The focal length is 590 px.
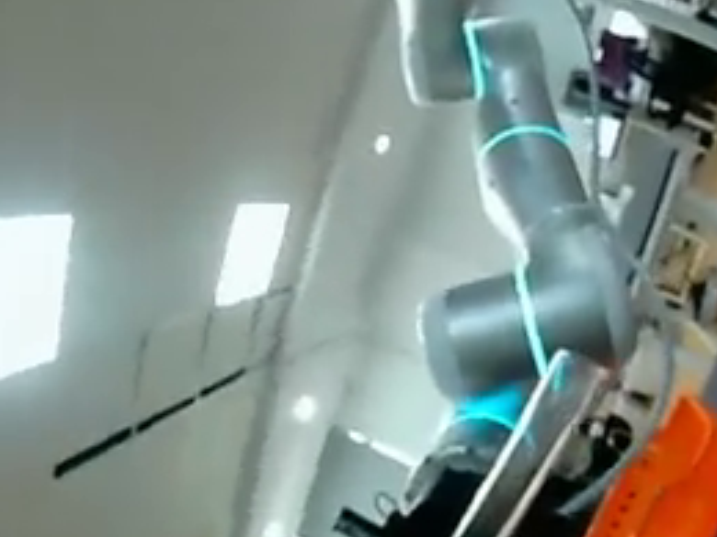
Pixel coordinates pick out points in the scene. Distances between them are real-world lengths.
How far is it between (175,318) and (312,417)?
2702 millimetres

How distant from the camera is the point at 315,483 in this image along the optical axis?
19.676 feet

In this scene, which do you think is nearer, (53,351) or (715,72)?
(53,351)

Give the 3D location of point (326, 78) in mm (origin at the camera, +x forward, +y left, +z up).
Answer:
(3632, 199, 1230)

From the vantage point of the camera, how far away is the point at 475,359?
0.444 m

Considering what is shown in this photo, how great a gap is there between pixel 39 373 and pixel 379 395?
4033 mm

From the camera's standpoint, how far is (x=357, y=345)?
5.730 m

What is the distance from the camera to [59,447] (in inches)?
89.17

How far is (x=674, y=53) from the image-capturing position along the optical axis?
13.166 ft

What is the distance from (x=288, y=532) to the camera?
5757 mm

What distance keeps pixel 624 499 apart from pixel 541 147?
410 millimetres

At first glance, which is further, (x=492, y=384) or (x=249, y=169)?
(x=249, y=169)

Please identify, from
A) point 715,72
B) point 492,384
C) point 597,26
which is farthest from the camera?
point 597,26

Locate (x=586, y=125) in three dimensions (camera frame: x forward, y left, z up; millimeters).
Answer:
(4918, -2022, 1348)

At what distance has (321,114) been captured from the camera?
3746 mm

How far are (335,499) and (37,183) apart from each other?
506.8cm

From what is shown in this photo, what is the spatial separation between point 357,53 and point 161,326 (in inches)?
90.39

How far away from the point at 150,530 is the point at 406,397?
3015 mm

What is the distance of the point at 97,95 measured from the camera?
1948mm

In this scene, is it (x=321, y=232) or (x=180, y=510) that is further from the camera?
(x=321, y=232)

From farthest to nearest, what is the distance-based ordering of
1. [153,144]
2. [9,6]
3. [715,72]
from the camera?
[715,72], [153,144], [9,6]

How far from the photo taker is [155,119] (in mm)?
2308

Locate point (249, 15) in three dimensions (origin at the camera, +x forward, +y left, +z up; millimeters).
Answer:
(2642, 518, 1253)
